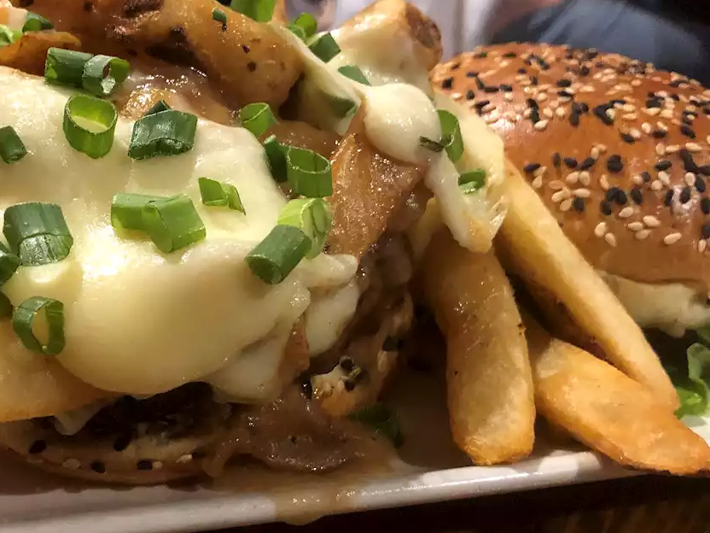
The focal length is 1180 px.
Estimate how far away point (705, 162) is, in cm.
27.3
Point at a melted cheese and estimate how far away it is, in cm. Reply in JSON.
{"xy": [102, 267], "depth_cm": 19.2}
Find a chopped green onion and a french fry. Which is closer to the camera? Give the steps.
Chopped green onion: at (160, 219), depth ≈ 19.2 cm
French fry: at (576, 287), depth ≈ 23.2 cm
Comparison: 19.2 < 23.2
Closer: chopped green onion
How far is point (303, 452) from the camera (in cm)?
21.3
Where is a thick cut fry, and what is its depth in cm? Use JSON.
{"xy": [156, 22], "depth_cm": 22.0}
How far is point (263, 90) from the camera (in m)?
0.228
